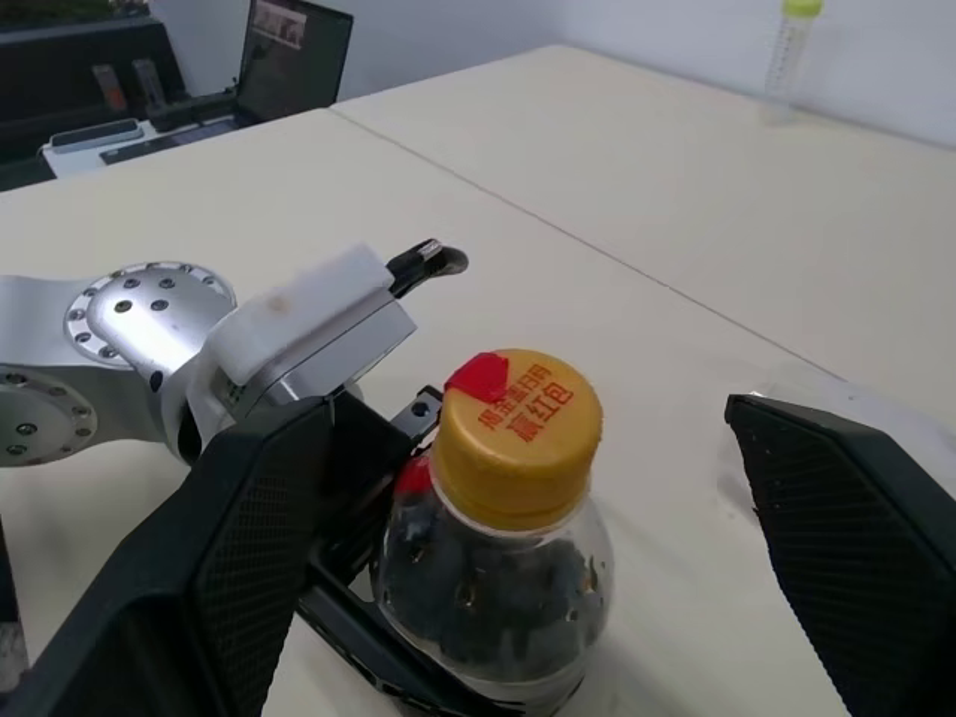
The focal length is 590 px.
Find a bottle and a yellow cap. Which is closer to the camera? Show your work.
Bottle: at (493, 571), depth: about 12.1 cm
Yellow cap: at (513, 456), depth: about 9.6 cm
Compare the depths: 9.6 < 12.1
Closer: yellow cap
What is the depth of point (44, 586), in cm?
25.5
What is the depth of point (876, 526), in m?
0.07
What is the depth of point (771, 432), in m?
0.09
